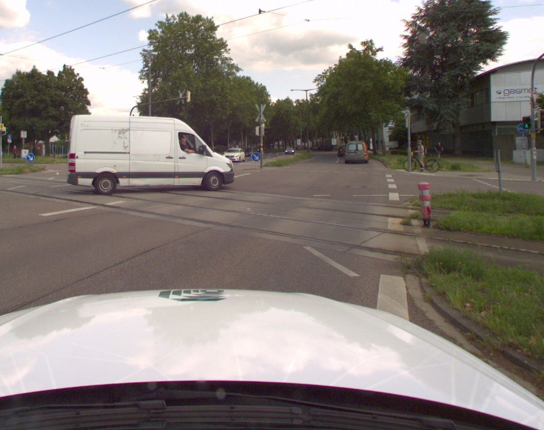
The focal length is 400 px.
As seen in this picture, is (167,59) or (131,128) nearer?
(131,128)

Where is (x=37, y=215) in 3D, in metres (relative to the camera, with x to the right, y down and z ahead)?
(-5.10, 0.08, 7.98)

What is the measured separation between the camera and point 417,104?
44879mm

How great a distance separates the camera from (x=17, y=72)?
45.0 metres

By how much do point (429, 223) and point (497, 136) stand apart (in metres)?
42.2

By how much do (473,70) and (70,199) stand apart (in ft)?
138

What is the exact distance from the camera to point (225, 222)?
26.7 ft

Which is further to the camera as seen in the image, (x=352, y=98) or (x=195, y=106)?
(x=195, y=106)

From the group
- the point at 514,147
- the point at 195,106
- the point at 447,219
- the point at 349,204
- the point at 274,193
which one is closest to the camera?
the point at 447,219

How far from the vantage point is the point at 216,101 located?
143 feet

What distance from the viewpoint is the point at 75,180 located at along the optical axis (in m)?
11.5

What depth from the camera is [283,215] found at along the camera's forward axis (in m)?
9.07

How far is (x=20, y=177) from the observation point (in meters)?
18.2

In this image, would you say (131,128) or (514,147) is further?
(514,147)

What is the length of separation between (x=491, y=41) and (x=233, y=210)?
45022mm

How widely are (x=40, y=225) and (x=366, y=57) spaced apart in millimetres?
43951

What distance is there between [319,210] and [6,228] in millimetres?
6667

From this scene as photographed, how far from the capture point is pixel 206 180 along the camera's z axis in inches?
535

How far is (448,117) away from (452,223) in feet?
128

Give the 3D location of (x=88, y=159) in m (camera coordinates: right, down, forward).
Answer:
(-5.79, -1.62, 11.62)

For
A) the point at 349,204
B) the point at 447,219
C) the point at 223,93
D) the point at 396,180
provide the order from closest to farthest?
the point at 447,219, the point at 349,204, the point at 396,180, the point at 223,93

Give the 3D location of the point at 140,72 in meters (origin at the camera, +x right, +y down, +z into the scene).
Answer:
(-17.40, -18.29, 48.34)

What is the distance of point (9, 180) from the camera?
54.5 feet
